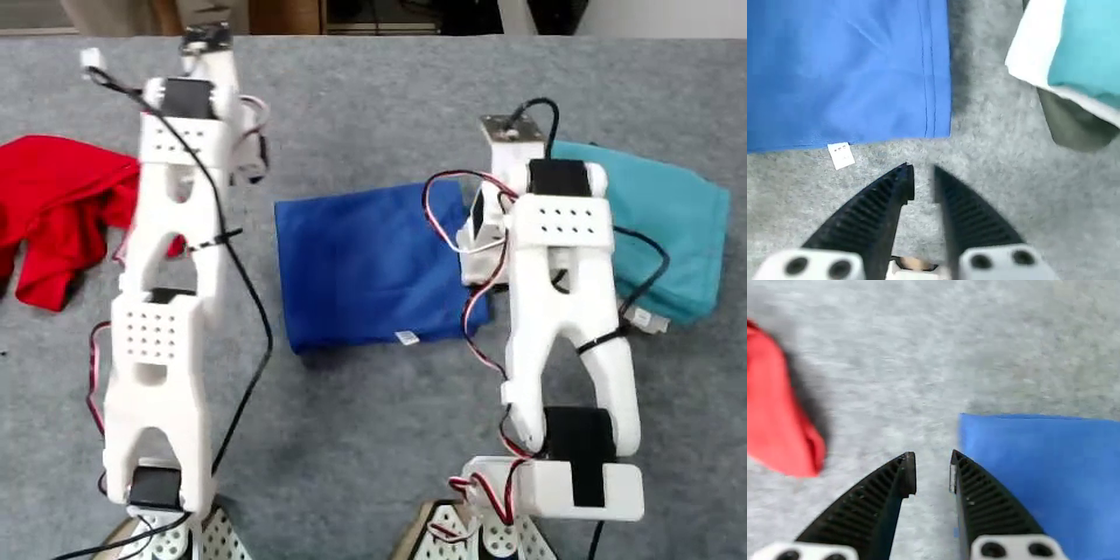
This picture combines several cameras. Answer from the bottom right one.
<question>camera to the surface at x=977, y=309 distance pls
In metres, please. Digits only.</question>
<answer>0.177</answer>
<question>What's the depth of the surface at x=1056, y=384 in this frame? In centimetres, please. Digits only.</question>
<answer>19.0</answer>
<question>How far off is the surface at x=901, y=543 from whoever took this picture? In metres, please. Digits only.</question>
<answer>0.209</answer>
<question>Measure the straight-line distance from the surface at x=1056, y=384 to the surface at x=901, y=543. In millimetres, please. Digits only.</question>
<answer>155</answer>
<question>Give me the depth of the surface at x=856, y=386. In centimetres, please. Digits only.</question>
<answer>18.4</answer>
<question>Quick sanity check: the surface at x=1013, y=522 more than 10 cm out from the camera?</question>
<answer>No</answer>
